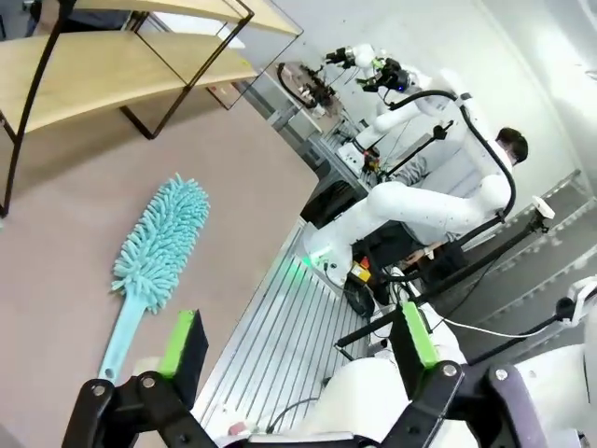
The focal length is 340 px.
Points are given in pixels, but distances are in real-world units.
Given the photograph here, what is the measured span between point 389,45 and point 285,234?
300.7 centimetres

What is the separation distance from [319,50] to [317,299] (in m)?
2.982

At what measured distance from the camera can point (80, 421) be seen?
0.225 feet

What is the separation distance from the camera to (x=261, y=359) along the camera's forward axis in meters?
0.772

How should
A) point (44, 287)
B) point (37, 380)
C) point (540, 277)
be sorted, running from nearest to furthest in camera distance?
point (37, 380) < point (44, 287) < point (540, 277)

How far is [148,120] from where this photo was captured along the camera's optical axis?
2.383 feet

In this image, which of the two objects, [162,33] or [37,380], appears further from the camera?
[162,33]

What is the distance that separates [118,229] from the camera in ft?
1.695

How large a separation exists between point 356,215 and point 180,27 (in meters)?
1.042

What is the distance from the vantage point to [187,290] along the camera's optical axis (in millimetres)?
560

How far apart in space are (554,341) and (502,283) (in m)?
1.035

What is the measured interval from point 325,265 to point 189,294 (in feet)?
2.149

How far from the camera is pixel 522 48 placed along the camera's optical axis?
8.231 ft

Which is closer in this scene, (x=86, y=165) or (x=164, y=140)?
(x=86, y=165)

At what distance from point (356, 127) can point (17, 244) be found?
108.97 inches

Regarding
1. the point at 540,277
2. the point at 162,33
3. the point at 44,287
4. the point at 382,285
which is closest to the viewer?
the point at 44,287

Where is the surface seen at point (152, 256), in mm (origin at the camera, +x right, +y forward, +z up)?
(-228, 486, -42)

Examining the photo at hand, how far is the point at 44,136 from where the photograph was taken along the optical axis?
1.561 ft

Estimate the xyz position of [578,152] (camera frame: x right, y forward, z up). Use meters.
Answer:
(3.206, 2.877, 0.882)

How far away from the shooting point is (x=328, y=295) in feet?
3.723

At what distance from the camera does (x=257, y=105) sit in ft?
12.475

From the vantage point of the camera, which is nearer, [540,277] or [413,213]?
[413,213]

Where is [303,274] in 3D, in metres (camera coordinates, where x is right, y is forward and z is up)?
(0.010, 1.105, -0.150)
